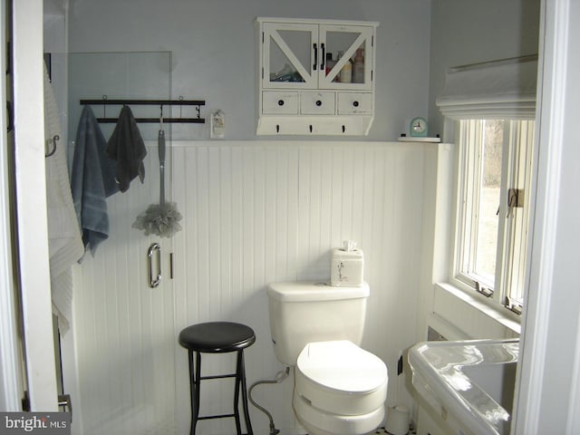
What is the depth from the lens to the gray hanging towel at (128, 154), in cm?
243.6
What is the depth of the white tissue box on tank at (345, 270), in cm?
285.7
